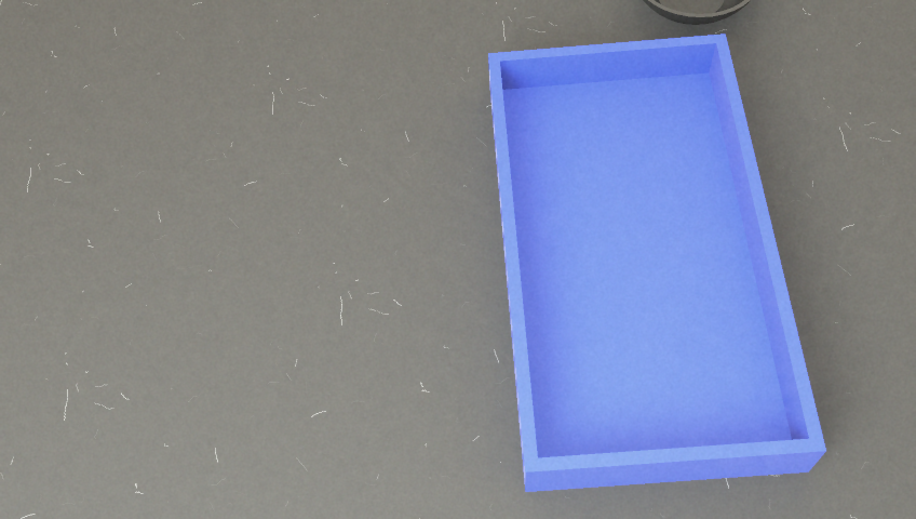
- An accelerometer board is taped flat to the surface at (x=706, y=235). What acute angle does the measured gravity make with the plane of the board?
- ~90°
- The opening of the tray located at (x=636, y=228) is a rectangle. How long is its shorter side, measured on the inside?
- ~14 cm
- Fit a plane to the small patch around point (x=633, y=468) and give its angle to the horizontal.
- ~88°
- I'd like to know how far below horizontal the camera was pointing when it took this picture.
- ~61°
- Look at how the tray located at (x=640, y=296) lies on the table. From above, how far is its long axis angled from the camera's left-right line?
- ~87°
